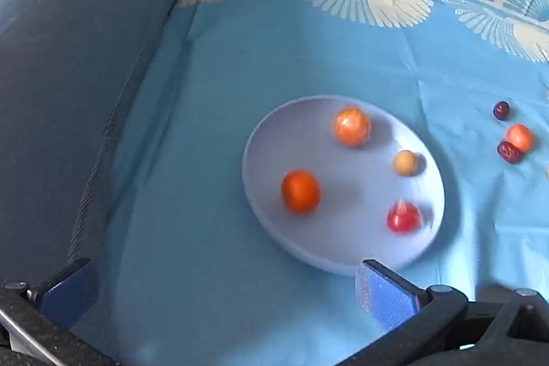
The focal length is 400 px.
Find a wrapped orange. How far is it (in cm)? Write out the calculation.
Location: (352, 127)
Endpoints: (351, 107), (351, 147)
Span in pixels = 147 - 107 = 40 px
True span ~ 4.0 cm
Depth = focal length * true span / span in pixels = 400 * 4.0 / 40 = 40.0 cm
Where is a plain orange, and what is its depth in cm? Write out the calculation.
Location: (300, 190)
Endpoints: (295, 170), (306, 214)
Span in pixels = sqrt((306 - 295)**2 + (214 - 170)**2) = 45 px
True span ~ 3.8 cm
Depth = focal length * true span / span in pixels = 400 * 3.8 / 45 = 33.8 cm
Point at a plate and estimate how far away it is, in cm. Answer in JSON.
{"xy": [268, 152], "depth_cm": 35.8}
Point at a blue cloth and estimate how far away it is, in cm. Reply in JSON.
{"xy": [215, 78], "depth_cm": 42.5}
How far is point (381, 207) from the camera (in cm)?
33.9
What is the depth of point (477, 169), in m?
0.371
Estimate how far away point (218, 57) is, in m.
0.447
